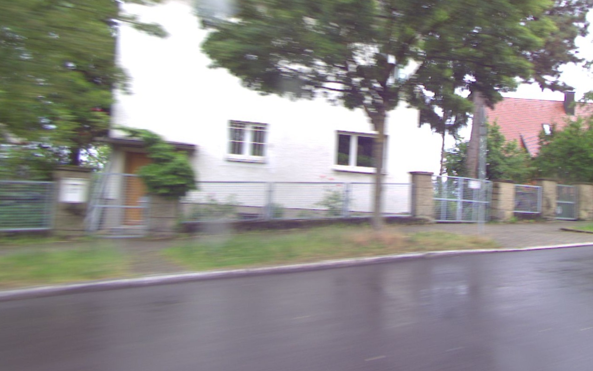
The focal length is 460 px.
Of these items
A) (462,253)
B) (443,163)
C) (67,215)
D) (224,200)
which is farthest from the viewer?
(443,163)

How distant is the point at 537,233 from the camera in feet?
36.0

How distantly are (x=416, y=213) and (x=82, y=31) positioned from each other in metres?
9.71

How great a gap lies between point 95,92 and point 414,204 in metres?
9.75

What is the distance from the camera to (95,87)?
15.4m

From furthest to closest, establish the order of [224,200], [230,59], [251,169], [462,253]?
1. [251,169]
2. [224,200]
3. [462,253]
4. [230,59]

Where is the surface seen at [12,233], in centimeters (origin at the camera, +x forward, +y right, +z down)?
(969, -549, 88)

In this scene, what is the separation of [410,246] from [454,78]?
4.15 meters

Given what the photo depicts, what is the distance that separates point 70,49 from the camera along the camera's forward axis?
25.1 ft

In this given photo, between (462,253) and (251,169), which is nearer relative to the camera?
(462,253)

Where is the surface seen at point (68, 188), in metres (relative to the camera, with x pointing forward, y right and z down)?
(10.15, -4.70, 0.04)

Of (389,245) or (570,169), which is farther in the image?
(570,169)

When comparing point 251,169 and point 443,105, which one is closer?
point 443,105

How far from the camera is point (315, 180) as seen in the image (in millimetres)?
12514

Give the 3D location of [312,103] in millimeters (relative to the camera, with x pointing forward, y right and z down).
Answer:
(14784, 549, -2565)

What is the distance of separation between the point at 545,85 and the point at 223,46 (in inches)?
565

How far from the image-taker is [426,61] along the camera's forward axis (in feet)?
31.8

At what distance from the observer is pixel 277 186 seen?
14.7 meters

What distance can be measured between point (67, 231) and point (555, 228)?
40.1 ft

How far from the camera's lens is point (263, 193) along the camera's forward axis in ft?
48.1

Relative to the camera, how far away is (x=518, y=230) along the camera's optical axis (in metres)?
11.7

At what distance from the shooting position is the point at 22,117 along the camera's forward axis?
44.8 ft

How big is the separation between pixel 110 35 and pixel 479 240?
7919 mm
